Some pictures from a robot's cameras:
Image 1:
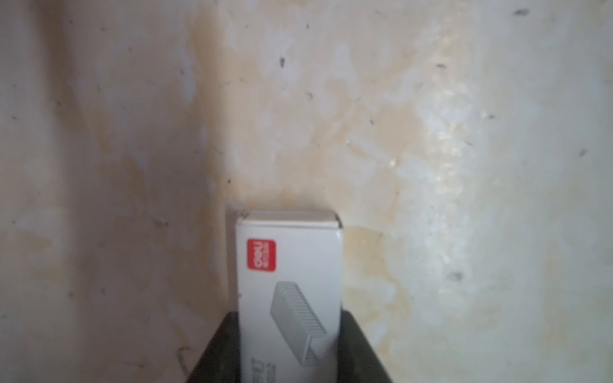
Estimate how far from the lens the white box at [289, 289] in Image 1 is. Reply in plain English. 8.3 cm, roughly.
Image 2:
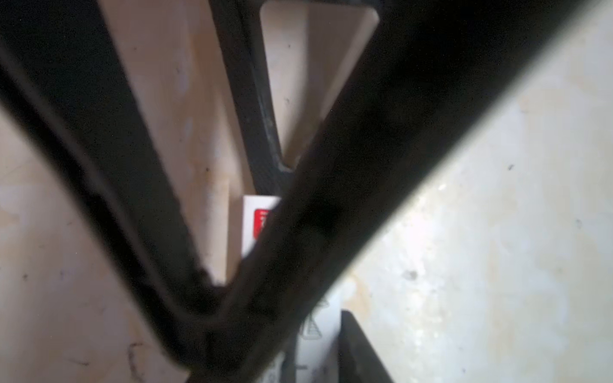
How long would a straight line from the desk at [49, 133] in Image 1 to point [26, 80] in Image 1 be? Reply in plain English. It comes to 1.7 cm.
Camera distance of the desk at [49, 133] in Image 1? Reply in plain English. Roughly 9.1 cm from the viewpoint.
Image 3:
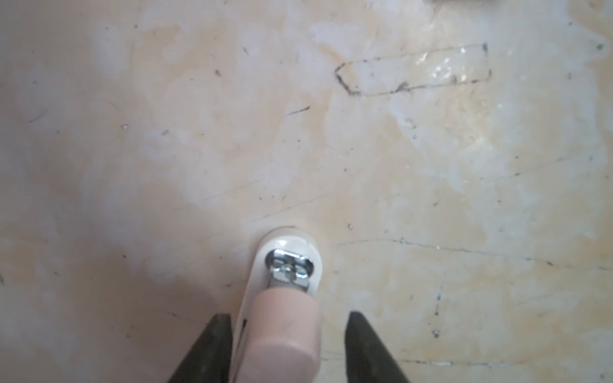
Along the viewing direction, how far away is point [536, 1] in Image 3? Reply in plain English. I'd estimate 10.3 cm.
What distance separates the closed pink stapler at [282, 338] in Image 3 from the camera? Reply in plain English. Estimated at 7.9 cm.
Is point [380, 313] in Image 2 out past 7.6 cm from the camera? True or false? True
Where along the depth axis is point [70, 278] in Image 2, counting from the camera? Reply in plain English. Roughly 9.9 cm from the viewpoint.
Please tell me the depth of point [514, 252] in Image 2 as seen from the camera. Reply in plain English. Depth: 10.7 cm.
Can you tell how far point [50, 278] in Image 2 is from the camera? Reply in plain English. 9.9 cm or so.
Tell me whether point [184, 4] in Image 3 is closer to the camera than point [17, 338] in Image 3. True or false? True
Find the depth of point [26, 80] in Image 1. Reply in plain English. Roughly 8.8 cm.
